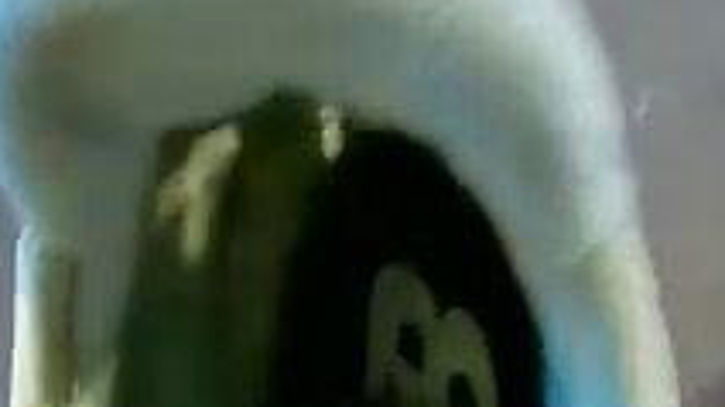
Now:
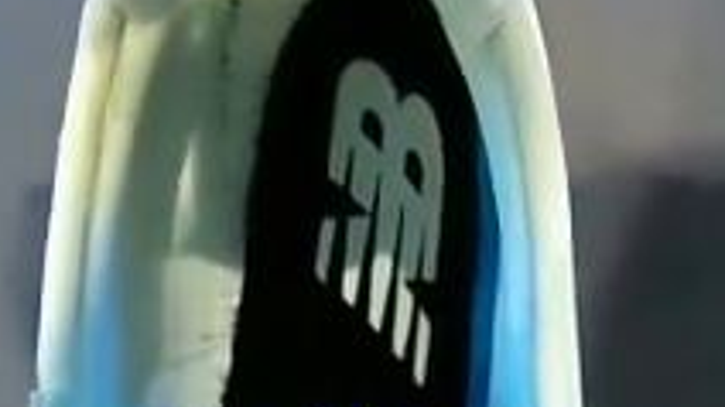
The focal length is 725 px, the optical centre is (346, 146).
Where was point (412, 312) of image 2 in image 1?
out of view
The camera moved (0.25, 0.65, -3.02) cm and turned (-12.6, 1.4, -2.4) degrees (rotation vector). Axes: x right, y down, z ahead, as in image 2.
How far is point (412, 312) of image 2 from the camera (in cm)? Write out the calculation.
In image 1: out of view, so can't triangulate
Depth ≈ 12.7 cm
